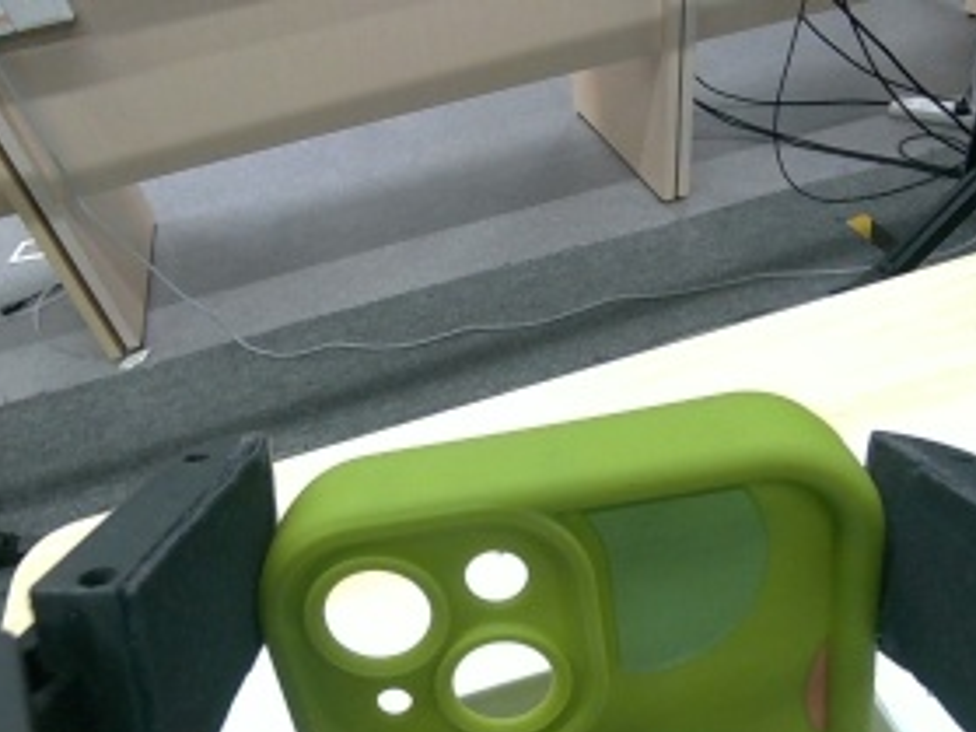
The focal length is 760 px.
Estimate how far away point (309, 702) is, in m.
0.093
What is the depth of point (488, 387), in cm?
133.7
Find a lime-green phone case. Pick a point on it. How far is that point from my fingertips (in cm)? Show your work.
Where the fingertips would meet: pixel (566, 471), depth ≈ 11.4 cm
Lime-green phone case: pixel (620, 565), depth ≈ 8.9 cm
Ahead = object depth - fingertip depth = 8.9 - 11.4 = -2.5 cm
Right of the fingertips ≈ 0.4 cm
Down from the fingertips ≈ 0.9 cm
Total distance = √(ahead² + right² + down²) = √((-2.5)² + 0.4² + 0.9²) = 2.7 cm
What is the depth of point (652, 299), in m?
1.438
